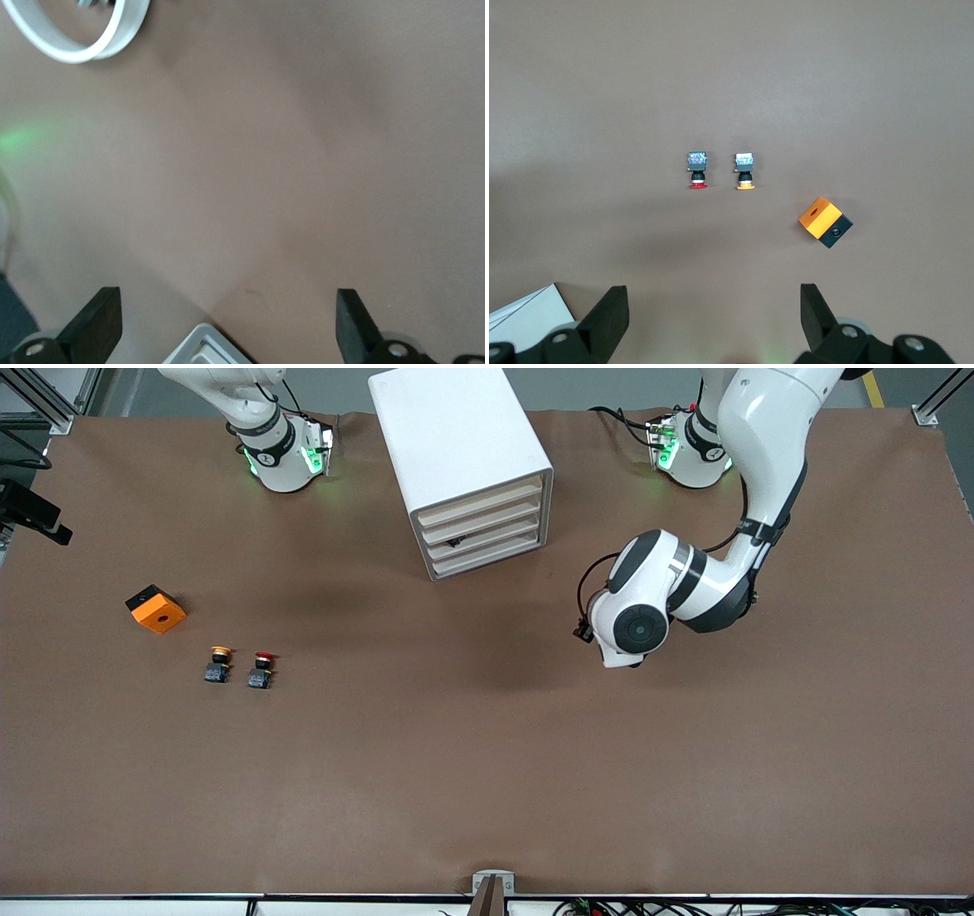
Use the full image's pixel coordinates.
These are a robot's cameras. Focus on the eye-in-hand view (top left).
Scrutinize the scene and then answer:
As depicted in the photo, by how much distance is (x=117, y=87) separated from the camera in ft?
1.053

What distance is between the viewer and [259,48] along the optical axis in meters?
0.241

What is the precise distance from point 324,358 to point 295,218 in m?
0.146

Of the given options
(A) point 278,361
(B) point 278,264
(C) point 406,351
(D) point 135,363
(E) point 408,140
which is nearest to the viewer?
(C) point 406,351

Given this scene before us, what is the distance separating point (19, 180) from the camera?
0.476m

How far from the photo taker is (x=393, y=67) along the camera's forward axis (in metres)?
0.206

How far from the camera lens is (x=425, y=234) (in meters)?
0.238

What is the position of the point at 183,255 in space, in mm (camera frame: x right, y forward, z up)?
(-59, 373, -75)

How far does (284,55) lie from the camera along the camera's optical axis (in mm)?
235

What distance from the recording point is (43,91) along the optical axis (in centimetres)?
37.6

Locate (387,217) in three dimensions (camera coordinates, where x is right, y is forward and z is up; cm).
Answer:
(9.8, 24.6, -2.4)

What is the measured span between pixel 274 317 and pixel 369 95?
0.735 feet

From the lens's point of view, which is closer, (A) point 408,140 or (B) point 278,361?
(A) point 408,140

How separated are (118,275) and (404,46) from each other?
39.9 centimetres

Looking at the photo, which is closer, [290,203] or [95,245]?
[290,203]

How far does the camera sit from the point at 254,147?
27.6 cm

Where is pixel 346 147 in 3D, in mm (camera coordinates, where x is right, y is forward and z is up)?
(68, 240, 23)

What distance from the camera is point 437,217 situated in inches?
9.02

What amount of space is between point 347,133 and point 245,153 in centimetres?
8.2

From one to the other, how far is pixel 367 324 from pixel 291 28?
177 millimetres

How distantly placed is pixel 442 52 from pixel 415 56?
14 mm

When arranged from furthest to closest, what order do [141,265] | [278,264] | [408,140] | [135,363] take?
1. [135,363]
2. [141,265]
3. [278,264]
4. [408,140]

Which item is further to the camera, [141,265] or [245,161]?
[141,265]
